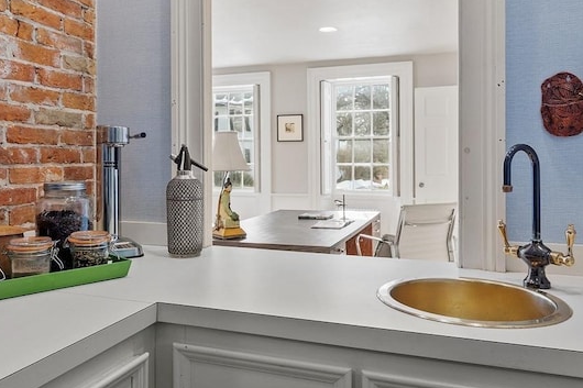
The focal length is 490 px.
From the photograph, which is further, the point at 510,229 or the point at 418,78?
the point at 418,78

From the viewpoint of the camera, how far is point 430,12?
3889 mm

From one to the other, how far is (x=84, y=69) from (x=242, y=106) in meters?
4.64

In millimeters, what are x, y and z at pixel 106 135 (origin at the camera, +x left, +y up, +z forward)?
(595, 187, 1539)

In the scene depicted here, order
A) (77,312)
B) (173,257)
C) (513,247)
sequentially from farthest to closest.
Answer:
(173,257) → (513,247) → (77,312)

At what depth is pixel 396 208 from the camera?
18.8ft

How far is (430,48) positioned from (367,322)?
4859 mm

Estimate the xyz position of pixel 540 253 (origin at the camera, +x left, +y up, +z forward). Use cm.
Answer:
(-59, -14, 121)

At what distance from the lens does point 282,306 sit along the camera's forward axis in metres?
1.03

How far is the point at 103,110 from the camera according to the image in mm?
1787

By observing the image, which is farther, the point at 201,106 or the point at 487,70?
the point at 201,106

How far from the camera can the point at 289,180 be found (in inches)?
240

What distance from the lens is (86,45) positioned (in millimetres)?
1731

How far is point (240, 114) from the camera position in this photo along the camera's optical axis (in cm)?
633

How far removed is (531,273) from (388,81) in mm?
4788

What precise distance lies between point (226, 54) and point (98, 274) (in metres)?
4.50

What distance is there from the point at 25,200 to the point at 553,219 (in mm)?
1534

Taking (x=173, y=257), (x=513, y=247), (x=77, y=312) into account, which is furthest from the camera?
(x=173, y=257)

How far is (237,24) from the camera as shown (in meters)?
4.14

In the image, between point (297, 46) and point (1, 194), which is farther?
point (297, 46)

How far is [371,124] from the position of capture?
5.86m

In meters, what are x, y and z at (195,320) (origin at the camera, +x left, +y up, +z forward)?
(0.20, -0.26, 1.03)

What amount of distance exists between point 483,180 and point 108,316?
1.03 metres
